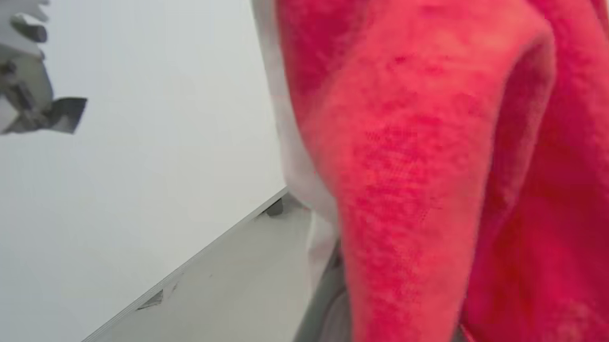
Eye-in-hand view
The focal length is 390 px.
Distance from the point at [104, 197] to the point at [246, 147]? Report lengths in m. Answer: Somewhere around 0.281 metres.
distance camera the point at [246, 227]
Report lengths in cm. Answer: The camera is 97.7 centimetres from the point at [246, 227].
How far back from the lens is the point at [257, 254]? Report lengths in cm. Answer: About 88.3 centimetres.
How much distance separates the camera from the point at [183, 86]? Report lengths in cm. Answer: Looks like 70.8 centimetres.
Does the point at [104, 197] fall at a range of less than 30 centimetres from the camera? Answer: nope
